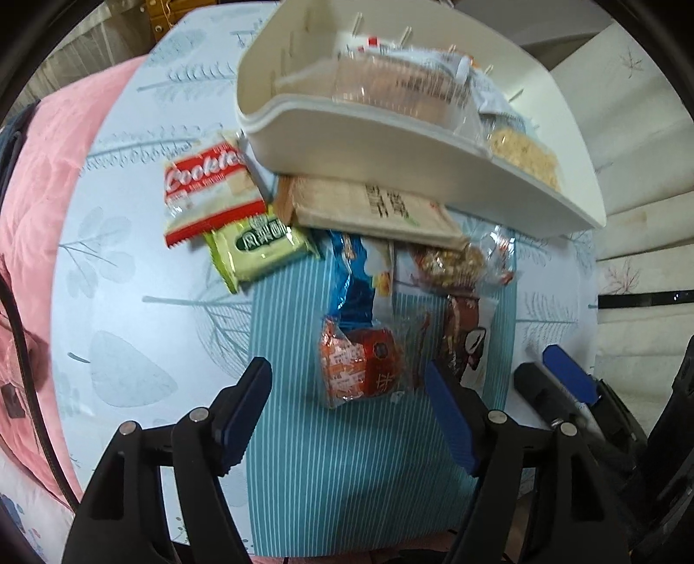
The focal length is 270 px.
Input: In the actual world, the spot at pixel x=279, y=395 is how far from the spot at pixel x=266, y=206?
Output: 126mm
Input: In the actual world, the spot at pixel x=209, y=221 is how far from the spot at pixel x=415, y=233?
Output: 128mm
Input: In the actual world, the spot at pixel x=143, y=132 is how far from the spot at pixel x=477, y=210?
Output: 306mm
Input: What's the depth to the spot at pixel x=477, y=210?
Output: 199mm
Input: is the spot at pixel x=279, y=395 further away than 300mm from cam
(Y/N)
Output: N
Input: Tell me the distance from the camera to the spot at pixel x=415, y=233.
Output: 151mm
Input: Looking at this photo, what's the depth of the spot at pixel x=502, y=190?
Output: 151mm
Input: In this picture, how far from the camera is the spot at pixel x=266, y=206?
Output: 160mm
